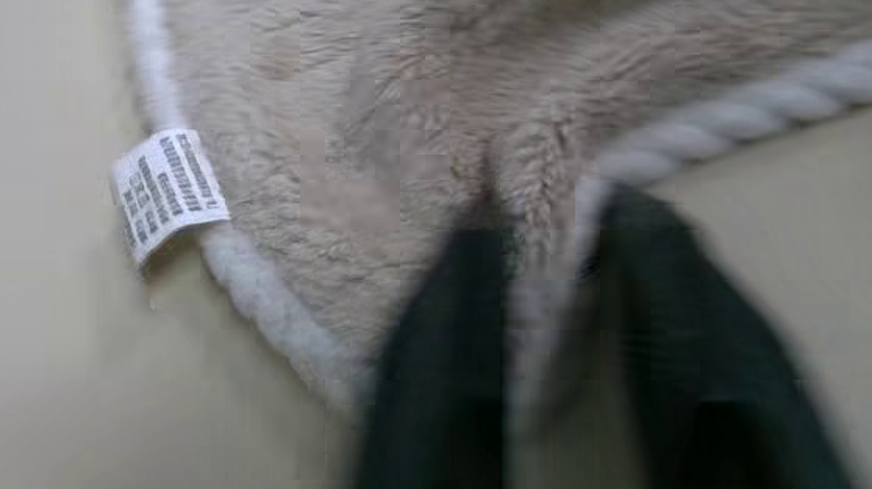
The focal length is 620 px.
<question>Give me the width of the white tag, please.</question>
<answer>I'd say 0.6 inches.</answer>
<question>Find the depth of the white tag.</question>
<answer>That's 4.0 inches.</answer>
